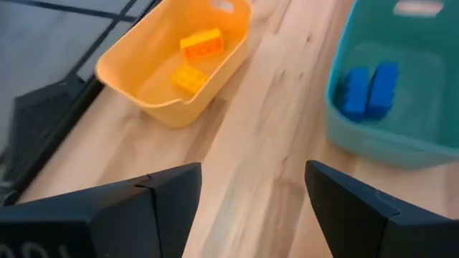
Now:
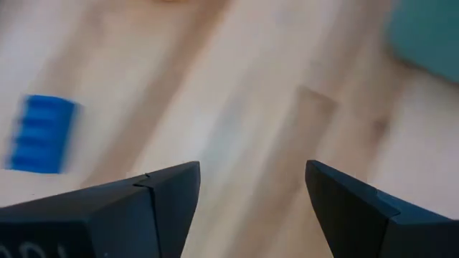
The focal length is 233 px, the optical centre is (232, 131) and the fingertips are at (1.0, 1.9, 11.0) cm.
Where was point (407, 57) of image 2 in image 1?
[346, 148]
